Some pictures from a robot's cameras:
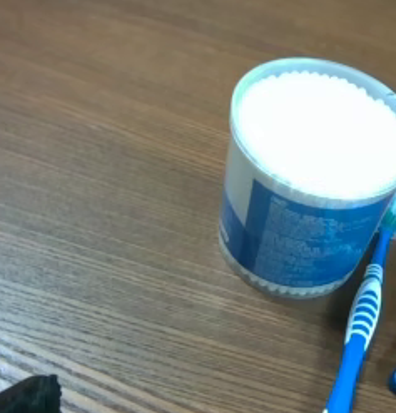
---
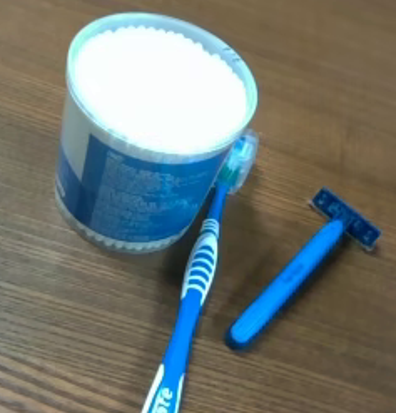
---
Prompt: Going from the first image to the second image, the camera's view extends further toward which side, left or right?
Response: right

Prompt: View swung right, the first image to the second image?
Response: yes

